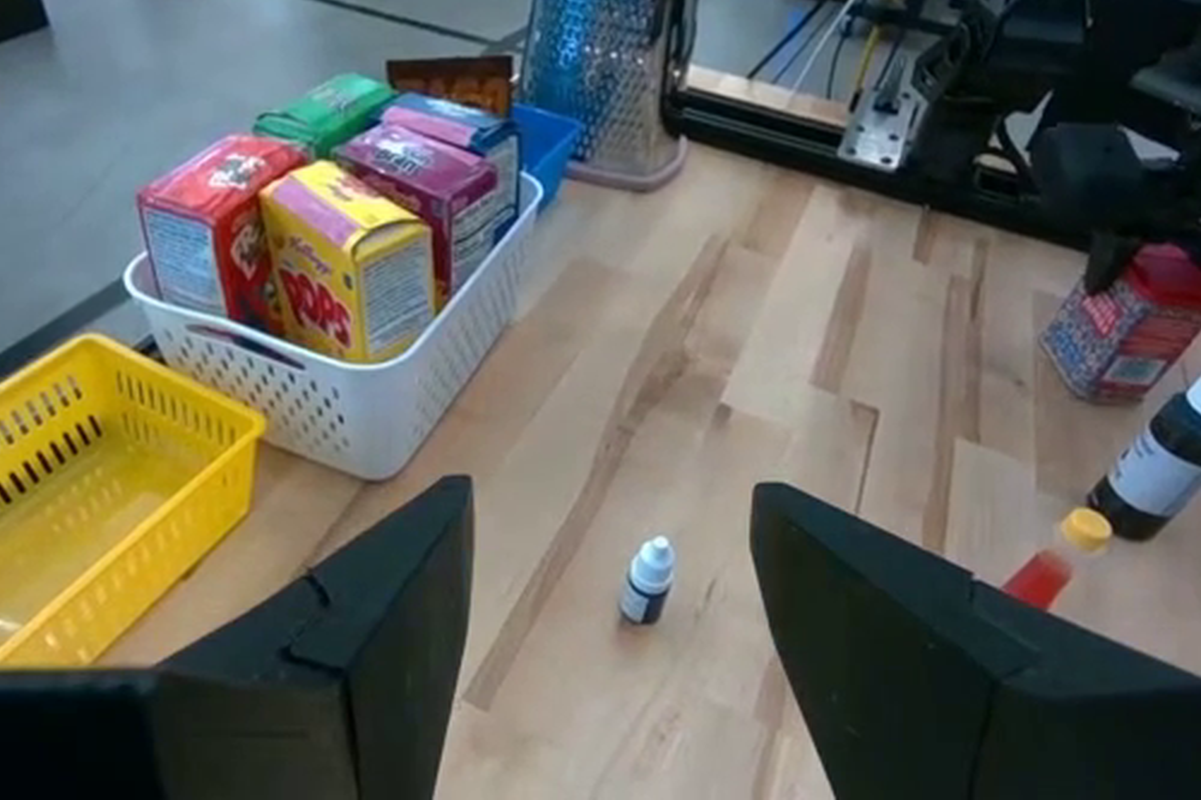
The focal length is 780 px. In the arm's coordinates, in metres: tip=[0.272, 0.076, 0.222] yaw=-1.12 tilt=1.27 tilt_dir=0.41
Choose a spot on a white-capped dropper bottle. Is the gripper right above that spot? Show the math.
White-capped dropper bottle: at (647, 582)
Spot straight below the gripper: below the image
Error right in the image ≈ 0.052 m
Error up in the image ≈ 0.129 m
Image right, in the arm's axes = (cos(yaw), sin(yaw)) = (cos(-1.12), sin(-1.12)) = (0.436, -0.900)
Image up, in the arm's axes = (-sin(yaw), cos(yaw)) = (0.900, 0.436)
Move = error right × image right + error up × image up = 0.052 × (0.436, -0.900) + 0.129 × (0.900, 0.436) = (0.139, 0.009) m
Goal = tip + move = (0.272, 0.076) + (0.139, 0.009) = (0.411, 0.085) m
Length of the move = √(0.139² + 0.009²) = 0.139 m
Lined up (within 0.02 m)? 0.139 ≥ 0.02, so no
